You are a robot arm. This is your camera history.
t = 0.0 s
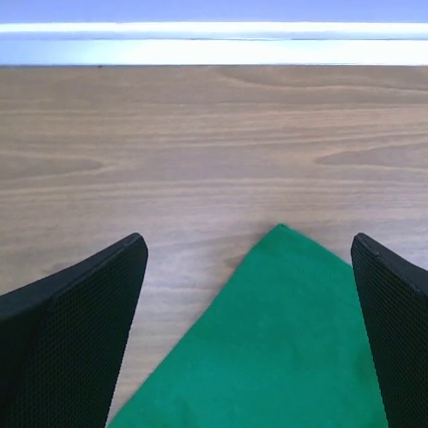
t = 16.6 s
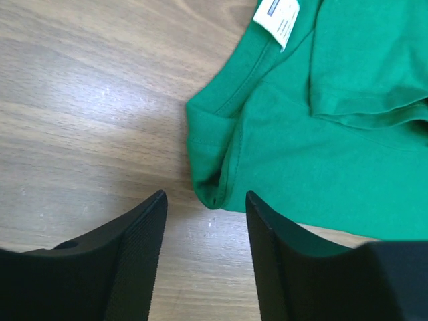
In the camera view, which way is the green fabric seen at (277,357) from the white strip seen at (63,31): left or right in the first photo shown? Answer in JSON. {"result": "right"}
